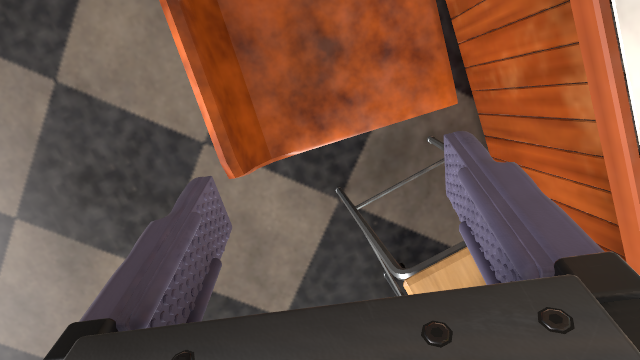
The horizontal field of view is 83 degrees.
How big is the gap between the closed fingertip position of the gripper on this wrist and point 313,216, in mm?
1289

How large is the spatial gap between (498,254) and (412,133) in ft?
4.370

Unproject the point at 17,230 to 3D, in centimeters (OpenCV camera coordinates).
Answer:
(-117.1, 19.6, 140.2)

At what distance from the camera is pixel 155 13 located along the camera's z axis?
1260 millimetres

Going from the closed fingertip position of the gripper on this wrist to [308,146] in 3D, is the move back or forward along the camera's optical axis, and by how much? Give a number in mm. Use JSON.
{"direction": "forward", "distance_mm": 474}

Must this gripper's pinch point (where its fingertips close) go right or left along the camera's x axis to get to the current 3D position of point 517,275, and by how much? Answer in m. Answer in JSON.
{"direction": "right", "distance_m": 0.045}

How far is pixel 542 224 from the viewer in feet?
0.283

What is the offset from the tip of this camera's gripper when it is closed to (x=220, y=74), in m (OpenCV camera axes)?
(-0.152, -0.159, 0.386)

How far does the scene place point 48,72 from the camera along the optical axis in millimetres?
1287

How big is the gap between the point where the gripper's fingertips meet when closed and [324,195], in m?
1.266

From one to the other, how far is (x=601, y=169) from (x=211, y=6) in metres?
0.901

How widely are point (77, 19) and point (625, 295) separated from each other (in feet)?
5.239

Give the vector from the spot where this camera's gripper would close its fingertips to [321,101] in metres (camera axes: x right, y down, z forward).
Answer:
(-0.002, -0.134, 0.458)

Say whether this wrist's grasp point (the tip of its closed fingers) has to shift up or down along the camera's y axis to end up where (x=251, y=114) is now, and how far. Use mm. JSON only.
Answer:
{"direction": "up", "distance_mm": 108}

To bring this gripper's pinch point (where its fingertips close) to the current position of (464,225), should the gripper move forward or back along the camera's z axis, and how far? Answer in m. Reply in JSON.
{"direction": "back", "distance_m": 0.027}

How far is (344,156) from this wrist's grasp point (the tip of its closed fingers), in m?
1.243

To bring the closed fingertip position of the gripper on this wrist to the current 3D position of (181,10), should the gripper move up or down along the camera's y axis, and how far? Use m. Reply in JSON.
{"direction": "up", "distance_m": 0.222}

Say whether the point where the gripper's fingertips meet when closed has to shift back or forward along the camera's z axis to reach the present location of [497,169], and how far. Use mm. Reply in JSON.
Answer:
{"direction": "back", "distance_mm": 43}

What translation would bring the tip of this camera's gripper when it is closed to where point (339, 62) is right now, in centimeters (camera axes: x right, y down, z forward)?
(2.8, -19.7, 44.7)

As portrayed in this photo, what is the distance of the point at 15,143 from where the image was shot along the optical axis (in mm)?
1334
